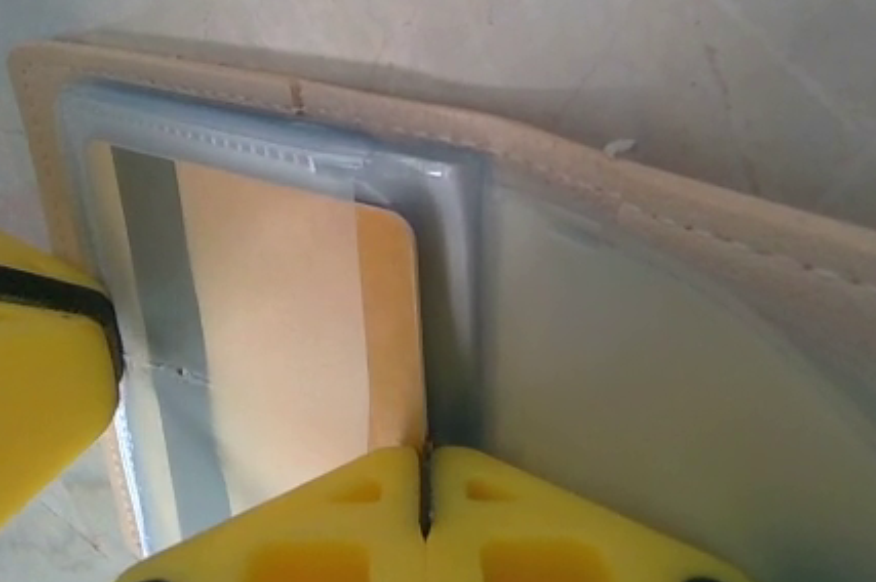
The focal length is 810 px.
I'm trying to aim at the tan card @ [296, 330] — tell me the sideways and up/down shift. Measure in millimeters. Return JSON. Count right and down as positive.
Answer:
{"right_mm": -17, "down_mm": -9}
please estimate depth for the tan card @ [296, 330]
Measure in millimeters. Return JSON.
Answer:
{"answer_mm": 107}
